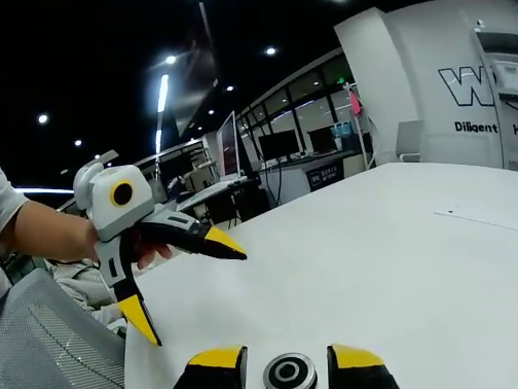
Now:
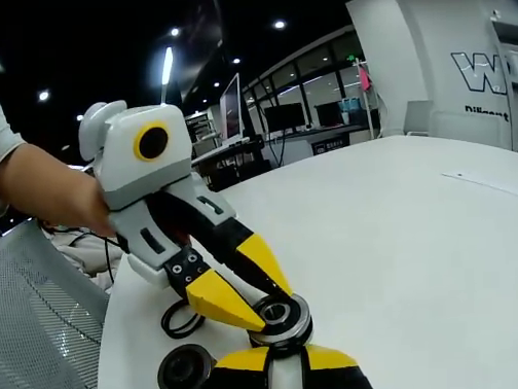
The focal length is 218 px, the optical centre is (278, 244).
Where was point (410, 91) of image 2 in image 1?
[400, 112]
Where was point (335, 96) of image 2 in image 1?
[327, 120]
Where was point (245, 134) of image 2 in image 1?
[242, 172]
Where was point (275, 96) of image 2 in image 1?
[269, 122]
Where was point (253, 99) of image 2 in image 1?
[247, 125]
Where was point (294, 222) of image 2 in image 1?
[295, 274]
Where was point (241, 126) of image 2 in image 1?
[238, 165]
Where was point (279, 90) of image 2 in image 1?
[272, 115]
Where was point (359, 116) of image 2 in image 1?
[351, 141]
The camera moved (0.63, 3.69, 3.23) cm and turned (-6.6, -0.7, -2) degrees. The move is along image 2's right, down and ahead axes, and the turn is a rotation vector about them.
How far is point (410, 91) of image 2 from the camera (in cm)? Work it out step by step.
Match in image 1: (400, 112)
Lens distortion: too large to triangulate
Depth ≈ 153.7 cm
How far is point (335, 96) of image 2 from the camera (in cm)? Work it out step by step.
Match in image 1: (327, 120)
Lens distortion: too large to triangulate
Depth ≈ 328.5 cm
